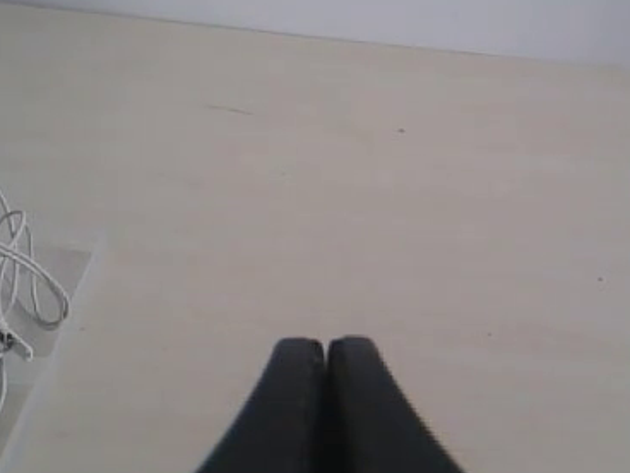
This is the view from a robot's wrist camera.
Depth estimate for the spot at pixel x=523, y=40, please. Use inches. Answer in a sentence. The spot at pixel x=523, y=40 has a depth from the camera of 26.9 in.
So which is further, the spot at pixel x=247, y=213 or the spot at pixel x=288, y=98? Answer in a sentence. Between the spot at pixel x=288, y=98 and the spot at pixel x=247, y=213, the one that lies farther from the camera is the spot at pixel x=288, y=98.
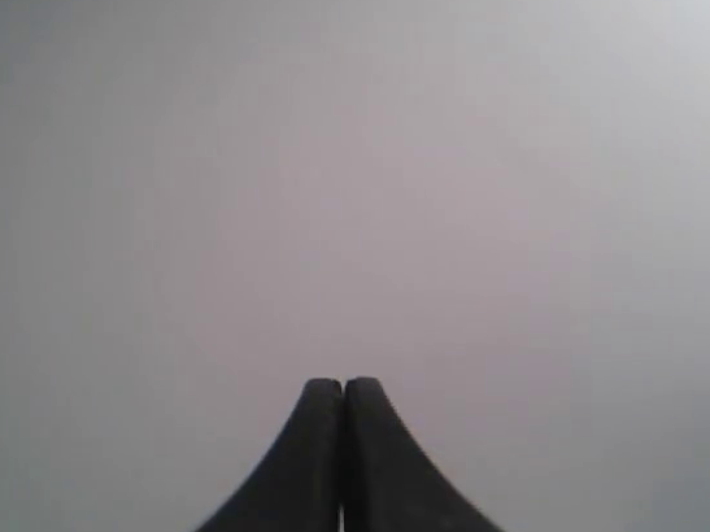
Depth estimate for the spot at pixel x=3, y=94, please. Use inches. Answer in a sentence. The spot at pixel x=3, y=94 has a depth from the camera of 18.1 in.
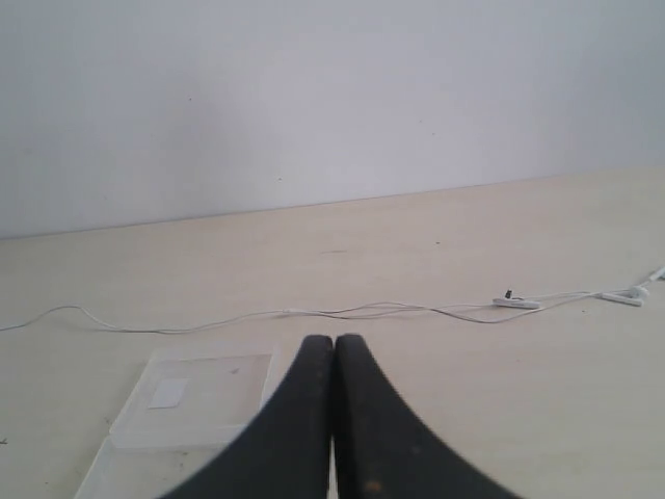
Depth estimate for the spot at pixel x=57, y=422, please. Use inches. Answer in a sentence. The spot at pixel x=57, y=422 has a depth from the camera of 15.8 in.
